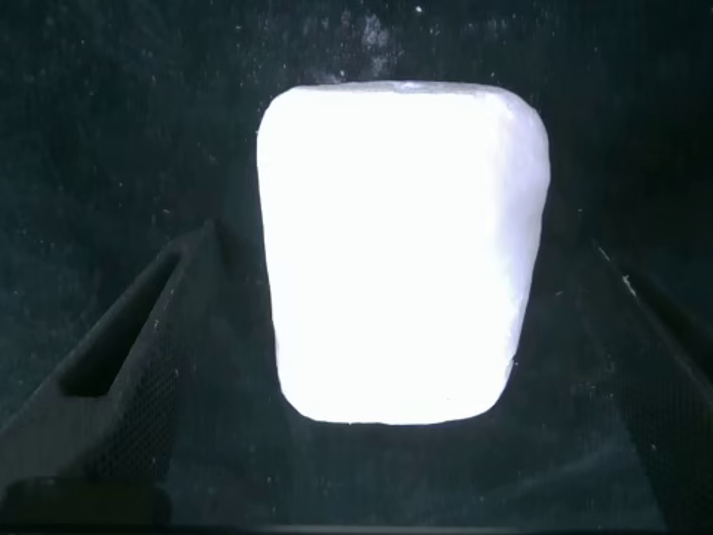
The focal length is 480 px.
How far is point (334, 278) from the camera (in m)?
0.104
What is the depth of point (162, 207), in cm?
11.2
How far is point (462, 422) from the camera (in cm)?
14.7
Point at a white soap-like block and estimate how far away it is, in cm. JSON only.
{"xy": [404, 162], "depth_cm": 9.0}
